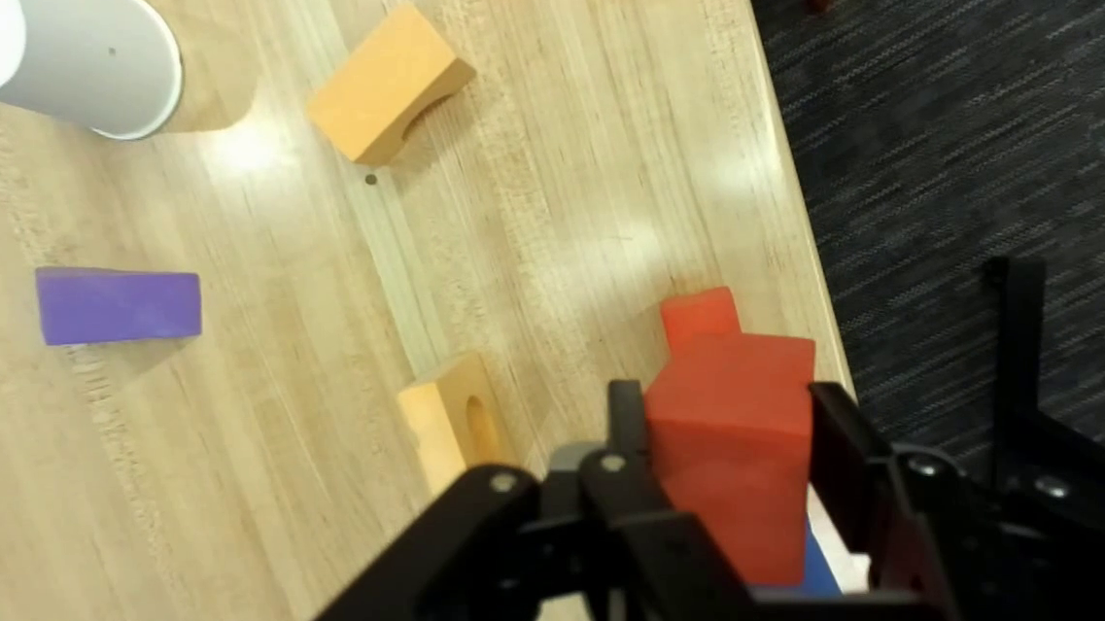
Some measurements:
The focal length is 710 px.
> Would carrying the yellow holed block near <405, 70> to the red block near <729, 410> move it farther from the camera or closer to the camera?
Closer.
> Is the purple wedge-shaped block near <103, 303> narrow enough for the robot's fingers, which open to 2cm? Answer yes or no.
No.
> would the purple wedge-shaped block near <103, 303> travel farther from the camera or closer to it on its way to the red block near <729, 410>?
Closer.
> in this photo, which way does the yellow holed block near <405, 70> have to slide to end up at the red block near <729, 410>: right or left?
Right.
